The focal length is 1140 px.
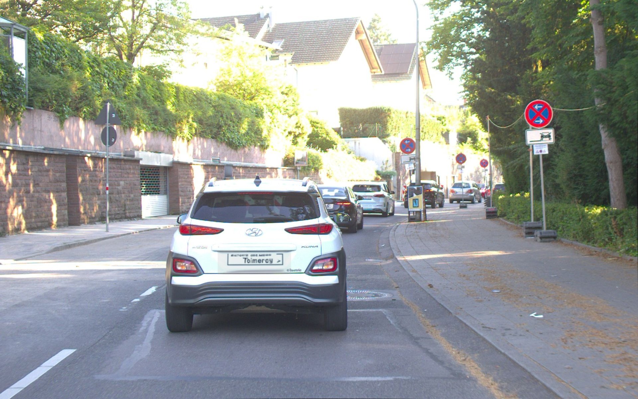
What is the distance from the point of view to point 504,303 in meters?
13.3

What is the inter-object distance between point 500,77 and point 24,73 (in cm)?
1787

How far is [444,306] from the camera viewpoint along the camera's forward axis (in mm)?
13570

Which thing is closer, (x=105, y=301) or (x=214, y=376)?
(x=214, y=376)

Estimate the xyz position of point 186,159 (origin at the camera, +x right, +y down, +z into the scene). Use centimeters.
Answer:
(-562, -154, 4930)

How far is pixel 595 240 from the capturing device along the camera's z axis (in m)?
22.5

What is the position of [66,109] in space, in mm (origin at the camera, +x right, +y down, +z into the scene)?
(-8032, -2749, 36549)

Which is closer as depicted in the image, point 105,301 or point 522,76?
point 105,301

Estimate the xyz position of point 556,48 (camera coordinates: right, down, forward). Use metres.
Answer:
(7.06, -4.30, 33.62)

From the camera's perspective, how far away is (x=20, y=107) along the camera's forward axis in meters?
32.1

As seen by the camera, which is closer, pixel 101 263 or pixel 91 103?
pixel 101 263

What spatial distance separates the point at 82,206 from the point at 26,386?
1133 inches

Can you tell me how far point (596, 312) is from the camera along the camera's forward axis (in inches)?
471

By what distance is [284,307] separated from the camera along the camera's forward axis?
10586mm

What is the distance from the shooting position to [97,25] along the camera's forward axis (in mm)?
41069

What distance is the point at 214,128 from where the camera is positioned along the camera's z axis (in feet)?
183

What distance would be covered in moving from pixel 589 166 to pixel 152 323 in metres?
18.4

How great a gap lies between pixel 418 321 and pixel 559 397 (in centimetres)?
487

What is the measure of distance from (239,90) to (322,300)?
2218 inches

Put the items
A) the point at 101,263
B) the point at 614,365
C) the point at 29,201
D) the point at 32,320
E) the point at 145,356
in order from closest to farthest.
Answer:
the point at 614,365, the point at 145,356, the point at 32,320, the point at 101,263, the point at 29,201

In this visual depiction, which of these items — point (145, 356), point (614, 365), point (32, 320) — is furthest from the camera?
point (32, 320)

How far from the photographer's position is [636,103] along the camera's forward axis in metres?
17.2

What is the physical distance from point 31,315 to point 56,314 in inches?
10.9
